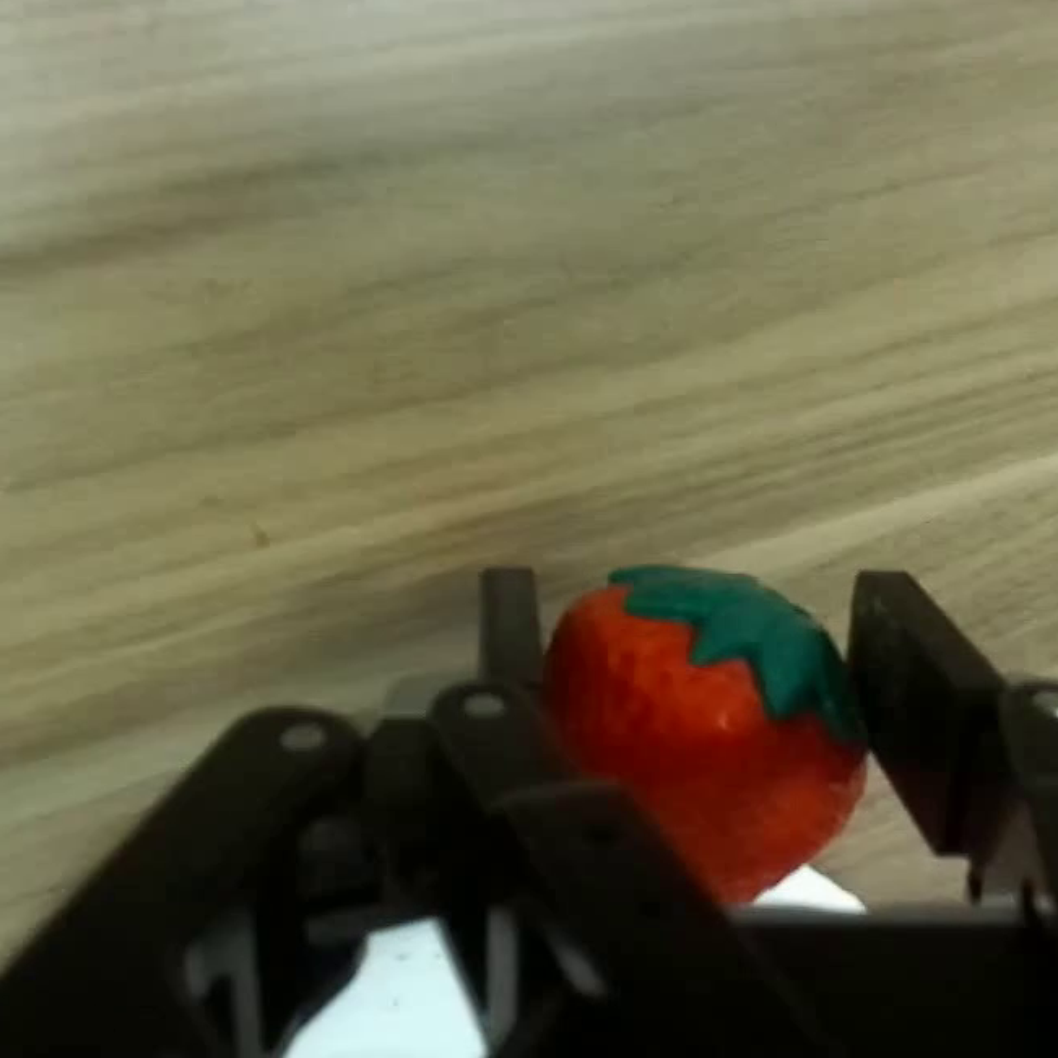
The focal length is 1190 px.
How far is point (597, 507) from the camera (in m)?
0.212
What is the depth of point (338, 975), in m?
0.117
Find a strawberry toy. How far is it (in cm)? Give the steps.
Location: (691, 733)
Edges: (594, 590), (838, 831)
Apparent size = √((838 − 594)² + (831 − 590)²) = 343 px
True size ≈ 4.4 cm
Distance = focal length × true size ÷ apparent size = 1190 × 4.4 ÷ 343 = 15.3 cm
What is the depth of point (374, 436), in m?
0.197
